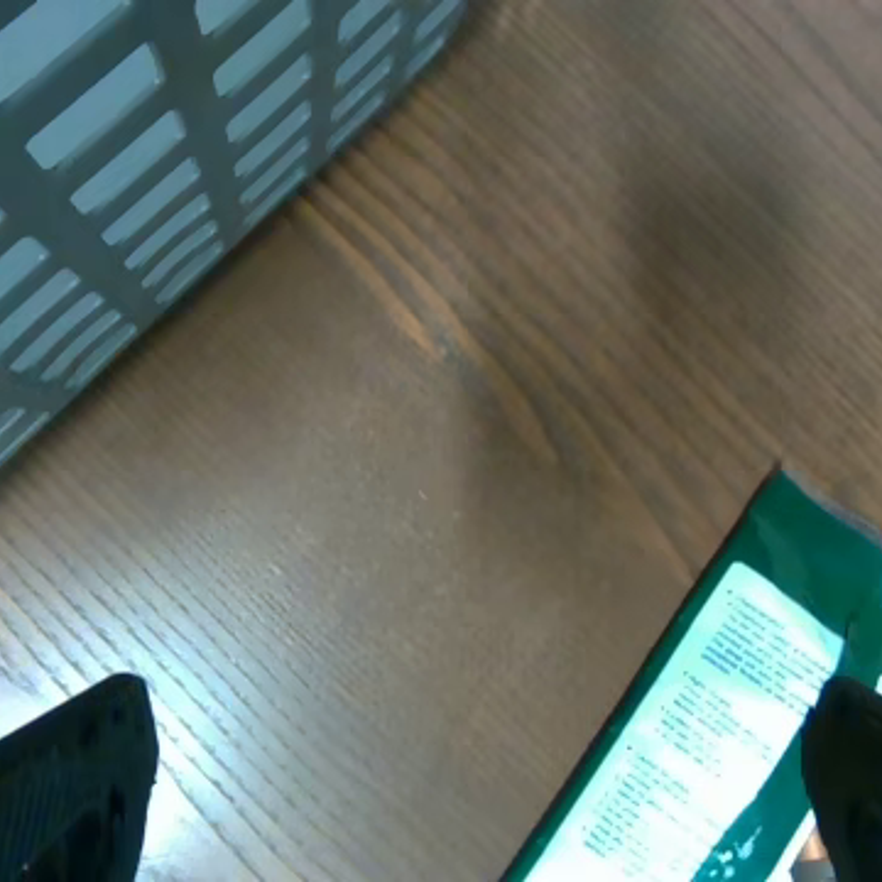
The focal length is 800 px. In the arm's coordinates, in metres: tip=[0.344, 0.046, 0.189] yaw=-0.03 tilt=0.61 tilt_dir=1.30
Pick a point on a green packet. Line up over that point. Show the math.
Green packet: pixel (807, 608)
Going straight down, the gripper lands at: (382, 606)
Offset right in the image ≈ 0.160 m
Offset up in the image ≈ 0.000 m
Image right, in the arm's axes = (cos(yaw), sin(yaw)) = (cos(-0.03), sin(-0.03)) = (1.000, -0.030)
Image up, in the arm's axes = (-sin(yaw), cos(yaw)) = (0.030, 1.000)
Move = offset right × image right + offset up × image up = 0.160 × (1.000, -0.030) + 0.000 × (0.030, 1.000) = (0.160, -0.005) m
Goal = tip + move = (0.344, 0.046) + (0.160, -0.005) = (0.504, 0.041) m
Distance to move = √(0.160² + (-0.005)²) = 0.160 m
Lined up before moving (within 0.02 m)? 0.160 ≥ 0.02, so no
